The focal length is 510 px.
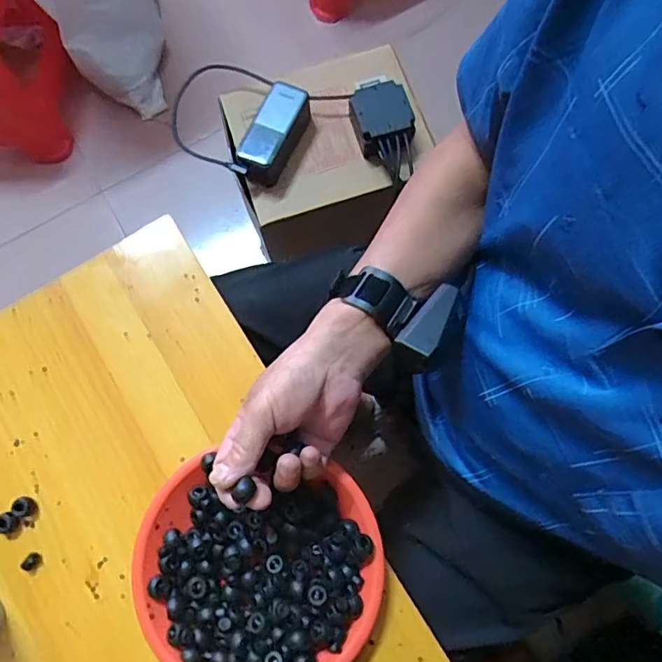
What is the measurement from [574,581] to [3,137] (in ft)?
3.757

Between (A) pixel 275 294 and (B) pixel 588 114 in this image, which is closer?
(B) pixel 588 114

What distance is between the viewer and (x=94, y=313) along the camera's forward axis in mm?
479

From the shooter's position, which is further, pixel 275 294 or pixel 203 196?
pixel 203 196

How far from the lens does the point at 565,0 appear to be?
0.253 meters

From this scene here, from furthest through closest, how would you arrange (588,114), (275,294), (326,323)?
(275,294) > (326,323) > (588,114)

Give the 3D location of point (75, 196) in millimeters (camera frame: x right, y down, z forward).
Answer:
(-511, -270, 1014)

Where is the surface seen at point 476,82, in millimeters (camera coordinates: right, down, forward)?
(107, -182, 371)

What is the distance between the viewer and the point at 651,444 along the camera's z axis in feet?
0.814

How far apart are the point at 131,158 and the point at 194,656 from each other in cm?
91.5

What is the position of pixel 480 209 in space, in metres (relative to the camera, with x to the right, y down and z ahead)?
(0.122, -0.099, 0.412)

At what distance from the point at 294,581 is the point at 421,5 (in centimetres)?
115.1

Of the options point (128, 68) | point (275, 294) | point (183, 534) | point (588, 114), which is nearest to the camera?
point (588, 114)

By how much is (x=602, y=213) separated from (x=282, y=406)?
22.4cm

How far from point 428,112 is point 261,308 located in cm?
94.7

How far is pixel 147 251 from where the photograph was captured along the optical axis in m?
0.492

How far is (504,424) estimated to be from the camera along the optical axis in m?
0.369

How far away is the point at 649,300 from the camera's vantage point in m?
0.229

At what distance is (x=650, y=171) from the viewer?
221mm

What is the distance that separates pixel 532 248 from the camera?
1.013 ft

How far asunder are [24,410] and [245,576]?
25.0cm

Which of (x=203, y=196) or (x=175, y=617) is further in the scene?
(x=203, y=196)

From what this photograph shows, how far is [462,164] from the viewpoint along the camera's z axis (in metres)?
0.407
